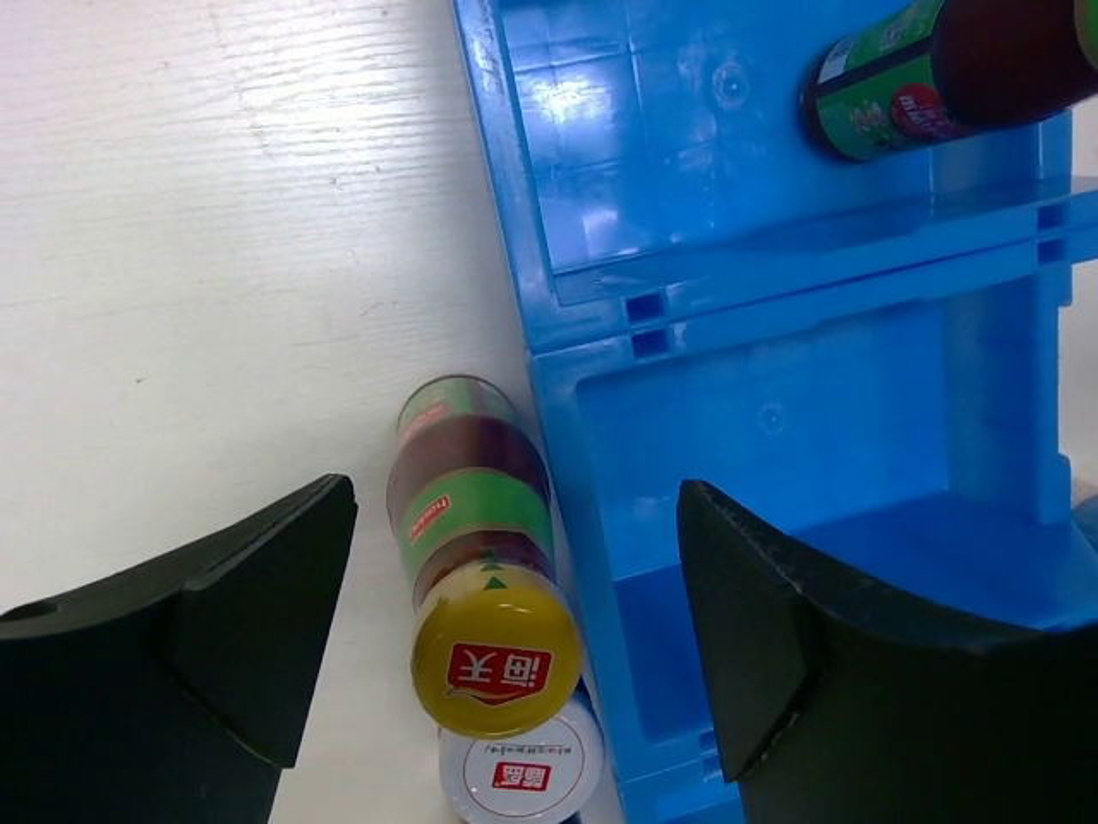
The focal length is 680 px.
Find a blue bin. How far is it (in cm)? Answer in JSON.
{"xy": [723, 308], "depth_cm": 19.9}
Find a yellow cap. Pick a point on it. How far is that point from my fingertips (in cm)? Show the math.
Where the fingertips would meet: at (511, 494), depth ~ 14.9 cm
Yellow cap: at (498, 653), depth ~ 12.4 cm
Forward = object depth - fingertip depth = 12.4 - 14.9 = -2.5 cm
Right of the fingertips ~ -0.2 cm
Down from the fingertips ~ 2.7 cm
Total distance = sqrt(forward**2 + right**2 + down**2) = sqrt((-2.5)**2 + (-0.2)**2 + 2.7**2) = 3.7 cm
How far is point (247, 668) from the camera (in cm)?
9.8
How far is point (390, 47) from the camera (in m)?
0.268
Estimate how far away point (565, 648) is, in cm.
12.7
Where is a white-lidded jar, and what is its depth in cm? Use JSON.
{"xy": [539, 776], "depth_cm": 24.4}
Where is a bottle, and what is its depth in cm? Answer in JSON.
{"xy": [947, 69], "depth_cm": 21.6}
